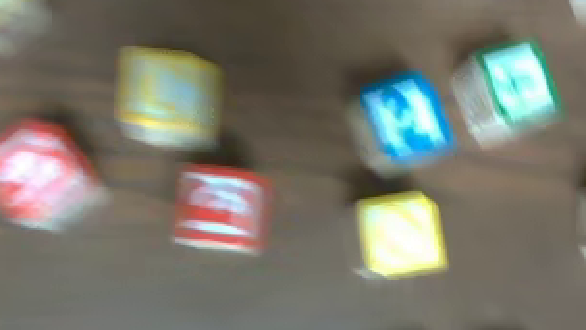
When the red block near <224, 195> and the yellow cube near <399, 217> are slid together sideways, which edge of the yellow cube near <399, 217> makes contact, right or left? left
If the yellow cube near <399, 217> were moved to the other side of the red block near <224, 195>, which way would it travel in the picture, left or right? left
